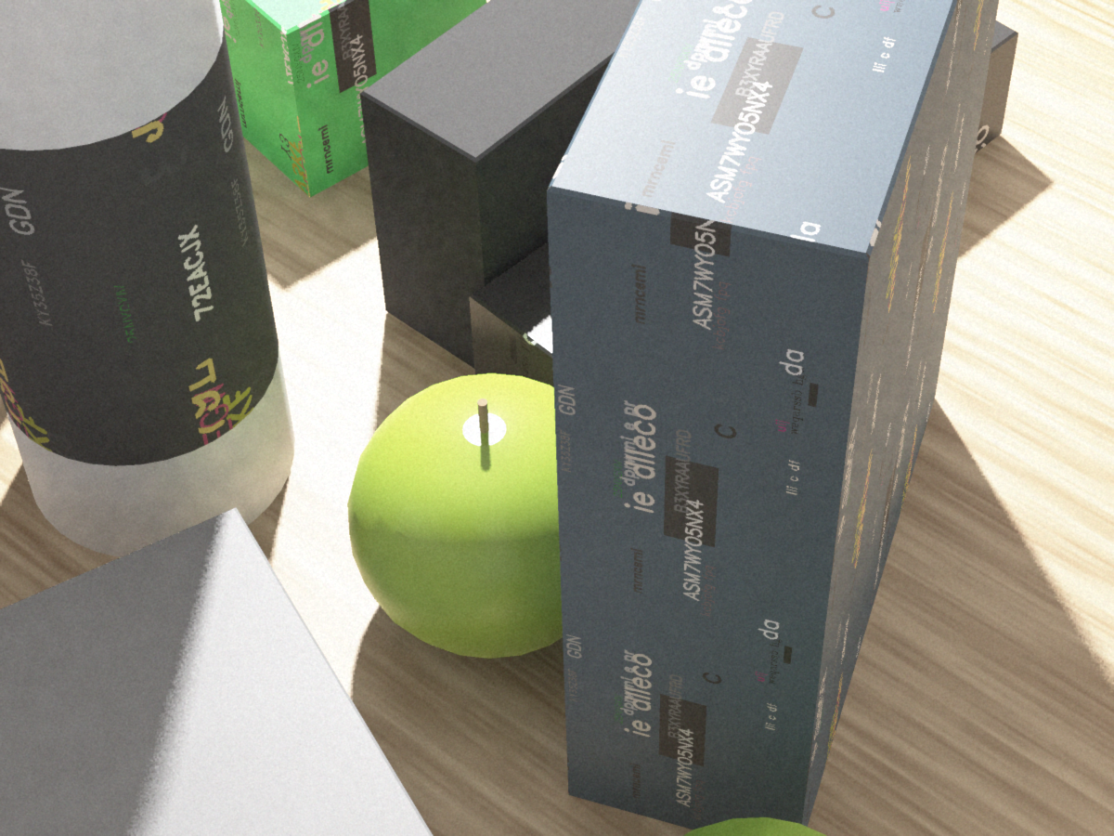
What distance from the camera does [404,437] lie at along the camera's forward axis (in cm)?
54.5

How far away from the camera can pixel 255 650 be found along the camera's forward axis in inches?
20.23

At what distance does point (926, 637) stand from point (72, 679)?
0.222 metres

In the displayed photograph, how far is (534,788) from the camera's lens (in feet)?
1.808

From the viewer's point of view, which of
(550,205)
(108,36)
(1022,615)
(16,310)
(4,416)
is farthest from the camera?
(4,416)

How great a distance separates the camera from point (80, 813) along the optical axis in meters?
0.486

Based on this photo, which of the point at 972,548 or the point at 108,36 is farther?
the point at 972,548

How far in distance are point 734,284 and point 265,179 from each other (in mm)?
335

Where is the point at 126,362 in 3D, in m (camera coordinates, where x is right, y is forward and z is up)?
(-0.107, 0.543, 0.014)

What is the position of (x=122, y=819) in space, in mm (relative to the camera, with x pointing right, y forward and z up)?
(-96, 485, -89)

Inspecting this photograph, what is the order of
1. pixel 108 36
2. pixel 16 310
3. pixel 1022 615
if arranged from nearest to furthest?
pixel 108 36 < pixel 16 310 < pixel 1022 615

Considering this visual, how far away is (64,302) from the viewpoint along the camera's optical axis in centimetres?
52.6

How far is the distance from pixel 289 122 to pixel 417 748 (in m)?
0.216

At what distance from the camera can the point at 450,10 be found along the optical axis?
26.97 inches

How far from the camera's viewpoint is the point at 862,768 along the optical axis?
0.553m

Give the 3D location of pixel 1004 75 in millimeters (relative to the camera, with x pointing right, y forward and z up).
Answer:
(140, 685, 107)

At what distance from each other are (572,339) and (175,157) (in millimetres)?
133

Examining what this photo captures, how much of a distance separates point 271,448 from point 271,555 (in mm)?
30

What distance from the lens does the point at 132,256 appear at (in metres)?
0.518

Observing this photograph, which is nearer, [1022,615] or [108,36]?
[108,36]

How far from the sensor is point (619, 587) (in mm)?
476

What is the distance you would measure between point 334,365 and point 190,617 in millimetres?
143
